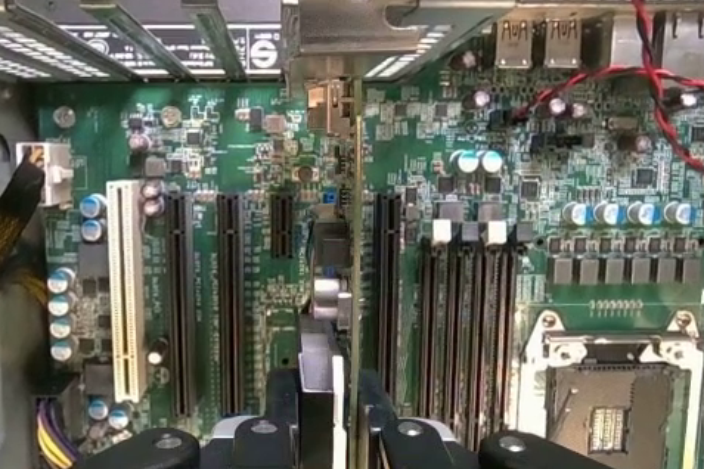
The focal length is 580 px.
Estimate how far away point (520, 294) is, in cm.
23.5
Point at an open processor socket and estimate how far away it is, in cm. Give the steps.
Pixel: (613, 410)
Opposite edges: (514, 390), (699, 405)
Apparent span = √((699 − 514)² + (405 − 390)²) = 186 px
True span ≈ 7.8 cm
Depth = focal length × true span ÷ apparent span = 580 × 7.8 ÷ 186 = 24.3 cm
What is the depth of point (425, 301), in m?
0.232
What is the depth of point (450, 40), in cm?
14.8
